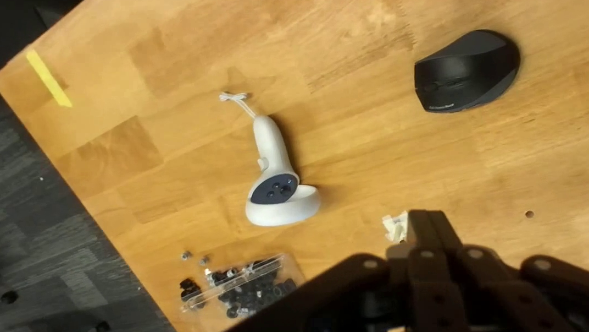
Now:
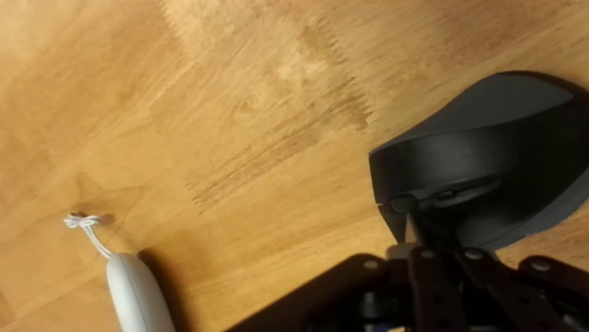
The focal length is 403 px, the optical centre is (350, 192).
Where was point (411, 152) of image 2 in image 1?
[437, 64]
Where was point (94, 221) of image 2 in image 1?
[243, 96]
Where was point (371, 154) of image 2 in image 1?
[415, 64]
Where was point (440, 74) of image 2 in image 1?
[451, 26]
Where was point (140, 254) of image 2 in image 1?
[269, 116]
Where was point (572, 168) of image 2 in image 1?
[501, 73]
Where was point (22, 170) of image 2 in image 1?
[185, 63]
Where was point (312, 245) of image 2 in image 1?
[376, 110]
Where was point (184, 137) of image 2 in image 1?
[307, 49]
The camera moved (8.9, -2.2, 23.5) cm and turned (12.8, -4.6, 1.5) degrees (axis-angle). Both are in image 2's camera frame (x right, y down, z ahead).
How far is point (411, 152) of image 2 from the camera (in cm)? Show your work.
In image 1: (437, 64)
Lens distortion: small
With the camera's turn undone = (437, 64) rotated by (-12.8, 4.6, -1.5) degrees = (465, 154)
Shift in x = 465 - 411 = 54 px
Pixels from centre = 465 - 350 = 115 px
Depth = (focal length * move right - pixels from centre * move ahead) / shift = (403 * 8.9 - 115 * 23.5) / 54 = (3586.7 - 2702.5) / 54 = 884.2 / 54 = 16.4 cm
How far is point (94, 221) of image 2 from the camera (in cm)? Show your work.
In image 1: (243, 96)
Lens distortion: small
With the camera's turn undone = (243, 96) rotated by (-12.8, 4.6, -1.5) degrees = (278, 191)
Shift in x = 278 - 94 = 184 px
Pixels from centre = 278 - 350 = -72 px
Depth = (focal length * move right - pixels from centre * move ahead) / shift = (403 * 8.9 - (-72) * 23.5) / 184 = (3586.7 - (-1692)) / 184 = 5278.7 / 184 = 28.7 cm
